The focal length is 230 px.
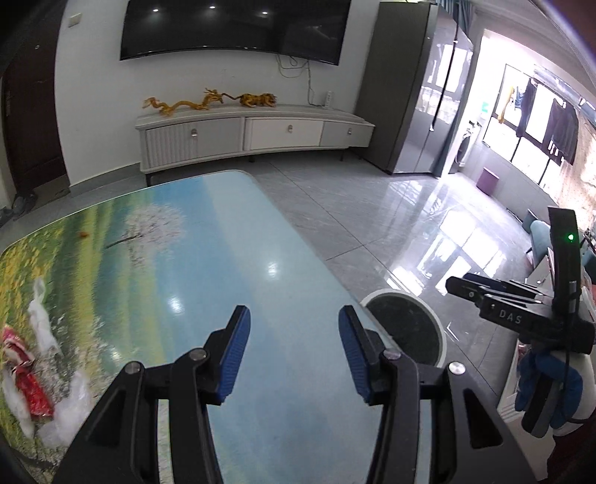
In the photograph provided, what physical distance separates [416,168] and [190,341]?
2402mm

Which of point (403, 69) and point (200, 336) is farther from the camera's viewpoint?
point (403, 69)

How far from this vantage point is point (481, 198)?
7.496 ft

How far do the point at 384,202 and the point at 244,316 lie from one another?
1.522m

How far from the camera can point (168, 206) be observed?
30.3cm

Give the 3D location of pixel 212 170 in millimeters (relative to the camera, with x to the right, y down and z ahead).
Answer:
(-535, -526, 1360)

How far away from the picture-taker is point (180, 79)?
97.0 centimetres

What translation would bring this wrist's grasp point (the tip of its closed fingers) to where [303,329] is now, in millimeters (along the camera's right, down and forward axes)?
(8, 39, 75)

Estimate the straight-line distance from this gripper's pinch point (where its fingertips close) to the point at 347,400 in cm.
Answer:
10.5

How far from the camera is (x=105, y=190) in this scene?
1070 millimetres

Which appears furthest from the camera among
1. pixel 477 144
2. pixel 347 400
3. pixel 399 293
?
pixel 477 144

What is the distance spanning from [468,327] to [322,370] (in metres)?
1.025

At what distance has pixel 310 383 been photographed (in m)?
0.168

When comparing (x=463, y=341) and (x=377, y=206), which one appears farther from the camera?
(x=377, y=206)

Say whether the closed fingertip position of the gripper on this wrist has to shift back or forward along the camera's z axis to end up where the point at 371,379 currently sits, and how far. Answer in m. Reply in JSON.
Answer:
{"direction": "back", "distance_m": 0.063}

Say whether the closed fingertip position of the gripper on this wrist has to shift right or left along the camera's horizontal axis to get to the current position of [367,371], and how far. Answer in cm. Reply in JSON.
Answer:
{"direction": "right", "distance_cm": 2.6}

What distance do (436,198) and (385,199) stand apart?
0.693m

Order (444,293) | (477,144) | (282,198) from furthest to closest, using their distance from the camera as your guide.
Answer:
(477,144) → (282,198) → (444,293)

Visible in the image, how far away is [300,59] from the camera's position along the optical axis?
4.148 ft

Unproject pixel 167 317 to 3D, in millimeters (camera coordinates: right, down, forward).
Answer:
(-121, 63, 187)

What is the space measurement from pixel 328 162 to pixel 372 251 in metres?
1.044

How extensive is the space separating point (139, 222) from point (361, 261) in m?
0.881

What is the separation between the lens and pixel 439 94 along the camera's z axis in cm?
137.1

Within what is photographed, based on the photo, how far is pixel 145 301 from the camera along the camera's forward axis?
19.2 centimetres

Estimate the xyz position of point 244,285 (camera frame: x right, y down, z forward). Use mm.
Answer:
(-52, 35, 231)

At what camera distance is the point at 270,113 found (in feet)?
4.054

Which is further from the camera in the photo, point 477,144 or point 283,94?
point 477,144
